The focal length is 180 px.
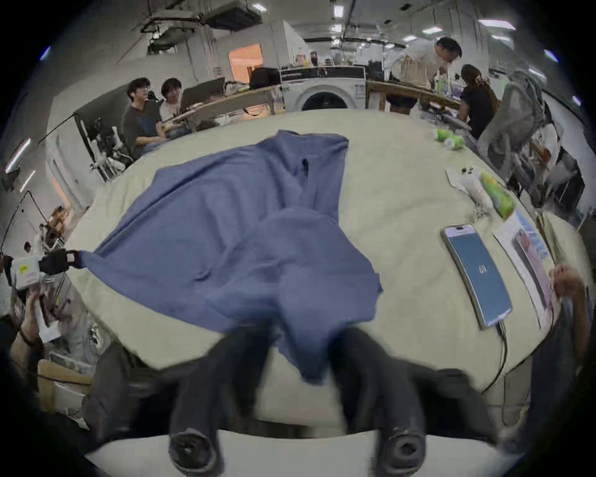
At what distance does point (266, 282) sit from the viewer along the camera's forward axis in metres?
0.17

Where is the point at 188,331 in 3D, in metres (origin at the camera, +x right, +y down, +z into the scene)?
(-0.123, 0.104, 0.156)

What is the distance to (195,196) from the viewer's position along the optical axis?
1.006ft

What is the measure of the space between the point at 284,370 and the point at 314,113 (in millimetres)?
974

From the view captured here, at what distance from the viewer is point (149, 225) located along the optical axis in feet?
0.91

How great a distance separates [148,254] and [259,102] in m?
1.31

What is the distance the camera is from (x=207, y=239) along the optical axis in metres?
0.23

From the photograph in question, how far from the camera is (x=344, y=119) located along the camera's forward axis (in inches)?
23.76

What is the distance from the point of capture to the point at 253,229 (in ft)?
0.72

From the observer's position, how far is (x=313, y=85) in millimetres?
905

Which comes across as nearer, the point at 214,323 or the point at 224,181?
the point at 214,323

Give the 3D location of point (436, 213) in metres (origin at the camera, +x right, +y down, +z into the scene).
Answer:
(0.218, -0.039, 0.221)

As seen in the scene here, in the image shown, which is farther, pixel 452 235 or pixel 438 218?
pixel 438 218

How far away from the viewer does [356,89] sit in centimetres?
87.9

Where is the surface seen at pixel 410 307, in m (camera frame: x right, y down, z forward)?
(0.115, 0.070, 0.148)

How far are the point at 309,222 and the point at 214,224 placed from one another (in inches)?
5.59

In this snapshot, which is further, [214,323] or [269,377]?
[214,323]

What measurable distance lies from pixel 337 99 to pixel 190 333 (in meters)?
1.43

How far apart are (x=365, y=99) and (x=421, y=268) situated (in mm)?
1307

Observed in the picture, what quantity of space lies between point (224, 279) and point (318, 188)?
0.593 ft

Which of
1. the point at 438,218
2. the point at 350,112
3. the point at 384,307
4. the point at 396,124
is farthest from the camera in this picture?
the point at 350,112

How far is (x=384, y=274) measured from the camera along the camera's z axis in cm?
17.6

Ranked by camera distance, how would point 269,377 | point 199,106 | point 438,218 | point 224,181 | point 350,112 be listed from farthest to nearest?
1. point 199,106
2. point 350,112
3. point 224,181
4. point 438,218
5. point 269,377
